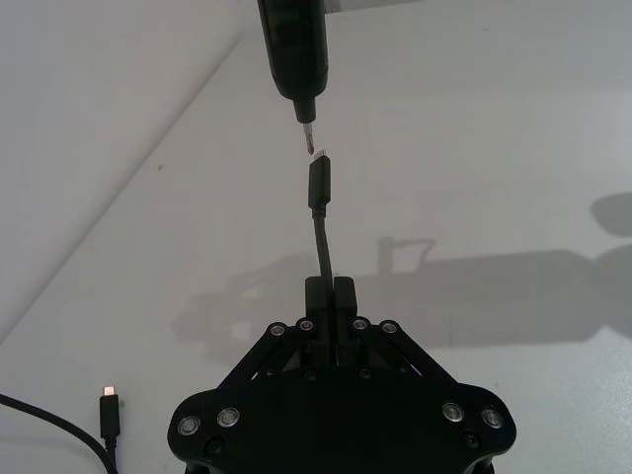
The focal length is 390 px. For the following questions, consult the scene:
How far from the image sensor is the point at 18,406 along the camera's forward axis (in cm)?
32.0

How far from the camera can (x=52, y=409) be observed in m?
0.315

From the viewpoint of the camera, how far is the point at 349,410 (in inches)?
3.98

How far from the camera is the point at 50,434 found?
30.7 cm

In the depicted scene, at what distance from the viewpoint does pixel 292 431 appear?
3.79 inches

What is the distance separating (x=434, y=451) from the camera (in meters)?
0.093

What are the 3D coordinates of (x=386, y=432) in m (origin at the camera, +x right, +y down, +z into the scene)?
(0.018, 0.048, 0.096)

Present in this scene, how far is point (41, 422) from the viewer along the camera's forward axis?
31.4 centimetres

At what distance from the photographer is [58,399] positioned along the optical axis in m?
0.318

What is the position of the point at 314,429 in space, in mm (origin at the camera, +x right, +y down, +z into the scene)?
(0, 48, 97)

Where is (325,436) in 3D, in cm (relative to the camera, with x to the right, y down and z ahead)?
(0.3, 4.9, 9.5)

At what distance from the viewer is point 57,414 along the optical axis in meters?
0.310
